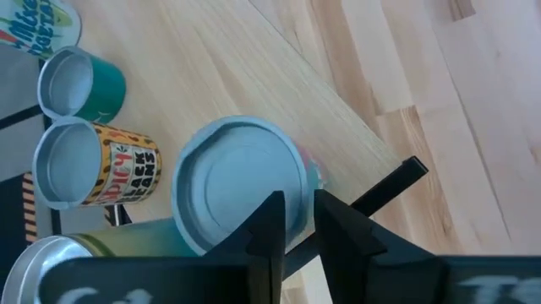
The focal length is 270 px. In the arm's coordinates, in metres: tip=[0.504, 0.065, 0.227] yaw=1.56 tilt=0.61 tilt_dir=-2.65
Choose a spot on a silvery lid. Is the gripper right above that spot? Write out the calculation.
Silvery lid: pixel (239, 164)
Spot straight below the gripper: (304, 202)
Gap right in the image ≈ -0.032 m
Gap up in the image ≈ 0.019 m
Image right, in the arm's axes = (cos(yaw), sin(yaw)) = (cos(1.56), sin(1.56)) = (0.011, 1.000)
Image up, in the arm's axes = (-sin(yaw), cos(yaw)) = (-1.000, 0.011)
Move = gap right · image right + gap up · image up = -0.032 · (0.011, 1.000) + 0.019 · (-1.000, 0.011) = (-0.019, -0.032) m
New position = tip + move = (0.504, 0.065) + (-0.019, -0.032) = (0.485, 0.033) m
Length of the move = √((-0.019)² + (-0.032)²) = 0.037 m
Lined up (within 0.02 m)? 0.037 ≥ 0.02, so no
